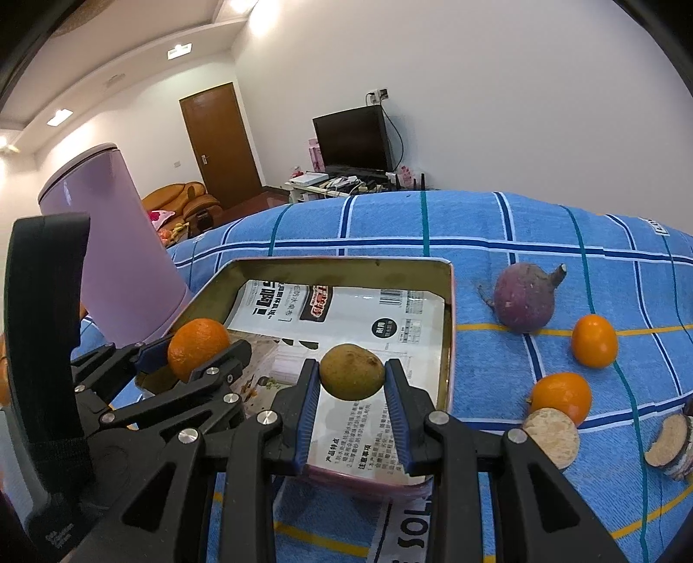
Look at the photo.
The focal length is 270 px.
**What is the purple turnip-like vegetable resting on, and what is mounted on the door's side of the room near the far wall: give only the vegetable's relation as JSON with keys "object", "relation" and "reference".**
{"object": "purple turnip-like vegetable", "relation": "on", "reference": "blue striped cloth"}

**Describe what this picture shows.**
A black gripper with blue fingertips holds a round brownish-green fruit over an open box with a printed sheet in it, on a blue patterned cloth with other produce scattered around, in a room with a screen and a door in the background.

**Work out how far the surface at [427, 318] is from the printed sheet @ [368, 316]. Reply in plain English.**
The direct distance between the surface at [427, 318] and the printed sheet @ [368, 316] works out to 4.6cm.

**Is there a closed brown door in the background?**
Yes, there is.

